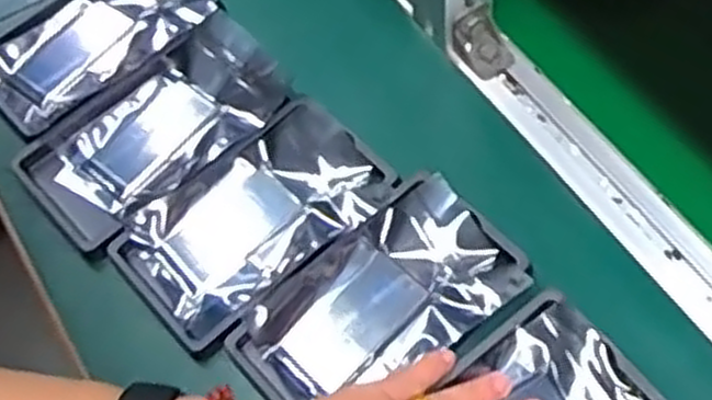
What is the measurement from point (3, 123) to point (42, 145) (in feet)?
0.118

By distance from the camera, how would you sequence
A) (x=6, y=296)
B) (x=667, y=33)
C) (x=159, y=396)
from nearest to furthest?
(x=159, y=396) < (x=667, y=33) < (x=6, y=296)

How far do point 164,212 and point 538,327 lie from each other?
0.232 meters

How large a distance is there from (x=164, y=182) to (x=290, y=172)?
0.077 meters

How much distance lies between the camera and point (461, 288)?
499mm

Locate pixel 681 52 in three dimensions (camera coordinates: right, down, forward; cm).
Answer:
(23.8, -10.8, 61.9)

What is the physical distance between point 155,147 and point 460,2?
216mm

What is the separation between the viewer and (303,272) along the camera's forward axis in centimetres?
51.2

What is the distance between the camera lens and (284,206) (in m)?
0.539

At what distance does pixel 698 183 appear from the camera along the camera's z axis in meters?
0.621

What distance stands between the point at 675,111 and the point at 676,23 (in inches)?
2.52

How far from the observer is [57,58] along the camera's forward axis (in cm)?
60.4

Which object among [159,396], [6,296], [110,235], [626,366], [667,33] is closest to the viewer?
[159,396]

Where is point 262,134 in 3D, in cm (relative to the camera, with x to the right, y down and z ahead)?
(-5.8, -4.2, 55.4)

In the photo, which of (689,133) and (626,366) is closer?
(626,366)

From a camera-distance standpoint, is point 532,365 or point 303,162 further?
point 303,162

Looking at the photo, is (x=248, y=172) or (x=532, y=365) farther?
(x=248, y=172)

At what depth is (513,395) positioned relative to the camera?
1.550ft

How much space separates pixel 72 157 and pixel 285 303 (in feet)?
0.575

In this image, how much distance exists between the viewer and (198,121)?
1.873 ft

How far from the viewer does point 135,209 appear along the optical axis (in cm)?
53.8

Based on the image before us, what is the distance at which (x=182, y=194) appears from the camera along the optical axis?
54.2 cm

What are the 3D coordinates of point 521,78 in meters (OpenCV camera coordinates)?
(0.112, -0.082, 0.579)
